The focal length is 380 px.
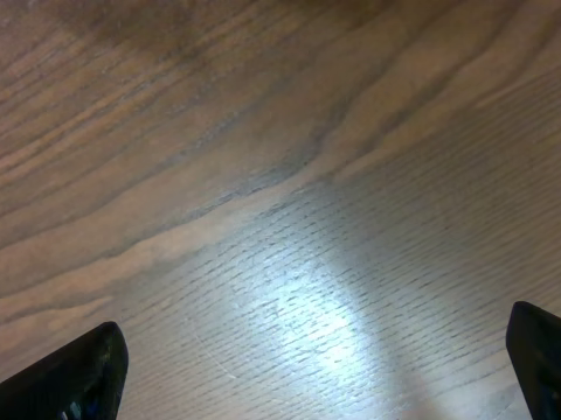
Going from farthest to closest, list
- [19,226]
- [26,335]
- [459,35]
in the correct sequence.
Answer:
[26,335] > [19,226] > [459,35]

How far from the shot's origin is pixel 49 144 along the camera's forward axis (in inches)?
7.34

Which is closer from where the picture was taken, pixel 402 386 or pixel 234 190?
pixel 234 190

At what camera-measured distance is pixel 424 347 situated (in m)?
0.23

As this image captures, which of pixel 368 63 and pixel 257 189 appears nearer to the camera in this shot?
pixel 368 63

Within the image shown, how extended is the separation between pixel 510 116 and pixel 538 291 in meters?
0.11

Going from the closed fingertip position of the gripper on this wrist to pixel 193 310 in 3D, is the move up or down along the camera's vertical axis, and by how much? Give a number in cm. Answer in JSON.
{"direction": "down", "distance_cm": 2.3}

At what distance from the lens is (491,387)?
23.8 cm

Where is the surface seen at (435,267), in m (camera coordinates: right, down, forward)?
(0.087, 0.033, 0.208)

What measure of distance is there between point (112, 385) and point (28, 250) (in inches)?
5.76

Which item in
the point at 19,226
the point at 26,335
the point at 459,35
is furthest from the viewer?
the point at 26,335

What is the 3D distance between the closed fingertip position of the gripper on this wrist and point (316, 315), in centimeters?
12.8

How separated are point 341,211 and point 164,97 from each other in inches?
4.04

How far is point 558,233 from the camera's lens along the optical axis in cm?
20.1

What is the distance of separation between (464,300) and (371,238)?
0.234ft

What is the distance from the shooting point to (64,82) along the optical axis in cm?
17.7

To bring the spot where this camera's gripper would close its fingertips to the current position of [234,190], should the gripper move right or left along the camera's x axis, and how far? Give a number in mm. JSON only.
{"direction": "left", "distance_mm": 29}

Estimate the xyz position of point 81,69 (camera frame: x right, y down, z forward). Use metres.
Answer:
(-0.089, -0.063, 0.175)

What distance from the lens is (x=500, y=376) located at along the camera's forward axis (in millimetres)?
235

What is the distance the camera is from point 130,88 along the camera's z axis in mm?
177

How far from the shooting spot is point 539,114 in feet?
0.59

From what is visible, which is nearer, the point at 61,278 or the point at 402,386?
the point at 61,278

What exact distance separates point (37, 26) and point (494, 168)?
22.4 centimetres

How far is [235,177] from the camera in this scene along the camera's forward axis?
0.19 meters

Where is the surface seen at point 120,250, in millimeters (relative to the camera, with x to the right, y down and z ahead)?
(-83, 21, 205)

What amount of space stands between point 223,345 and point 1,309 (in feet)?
0.40

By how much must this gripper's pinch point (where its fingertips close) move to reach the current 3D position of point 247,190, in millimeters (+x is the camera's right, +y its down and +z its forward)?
(-23, -44, 99)
